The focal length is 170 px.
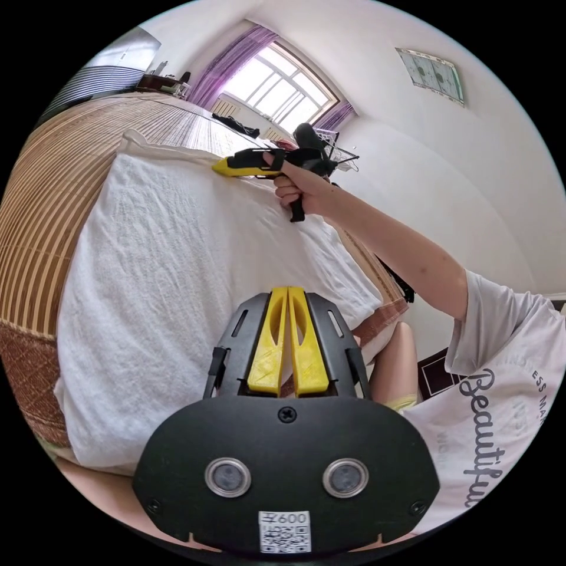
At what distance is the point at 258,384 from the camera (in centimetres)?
6.3

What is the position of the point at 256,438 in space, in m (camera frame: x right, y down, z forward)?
(-0.009, 0.046, 0.039)

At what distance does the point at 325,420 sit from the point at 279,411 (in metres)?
0.016

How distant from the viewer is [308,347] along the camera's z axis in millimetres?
79

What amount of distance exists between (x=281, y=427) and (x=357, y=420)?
0.026m

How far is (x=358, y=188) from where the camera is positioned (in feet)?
9.375

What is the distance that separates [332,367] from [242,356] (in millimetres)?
41

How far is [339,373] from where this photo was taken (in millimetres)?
66

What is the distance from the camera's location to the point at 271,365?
71mm

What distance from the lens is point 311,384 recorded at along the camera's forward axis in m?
0.063

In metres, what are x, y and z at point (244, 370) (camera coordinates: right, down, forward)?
(-0.018, 0.036, 0.067)

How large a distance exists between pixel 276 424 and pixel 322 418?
0.015 metres

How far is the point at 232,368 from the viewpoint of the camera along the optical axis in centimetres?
6.8

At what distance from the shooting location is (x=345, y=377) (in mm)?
64

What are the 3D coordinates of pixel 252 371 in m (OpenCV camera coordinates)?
(-0.015, 0.036, 0.068)

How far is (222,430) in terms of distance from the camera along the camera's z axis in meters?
0.040

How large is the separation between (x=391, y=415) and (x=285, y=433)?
0.038 m
